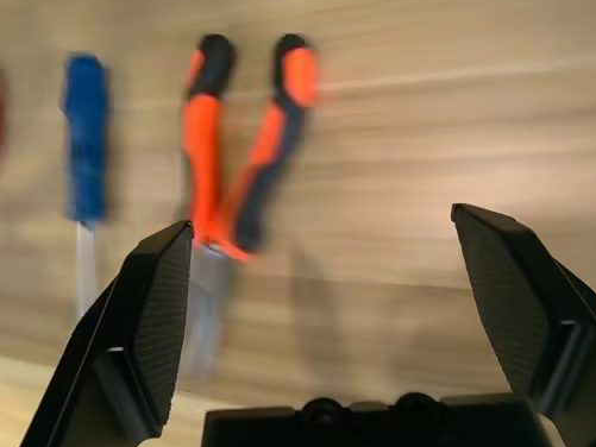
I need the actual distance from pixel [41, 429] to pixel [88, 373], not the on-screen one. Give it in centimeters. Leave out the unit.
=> 1.0
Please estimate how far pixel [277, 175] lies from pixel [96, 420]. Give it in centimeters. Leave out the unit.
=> 13.2
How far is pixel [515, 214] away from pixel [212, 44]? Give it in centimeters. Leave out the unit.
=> 14.0
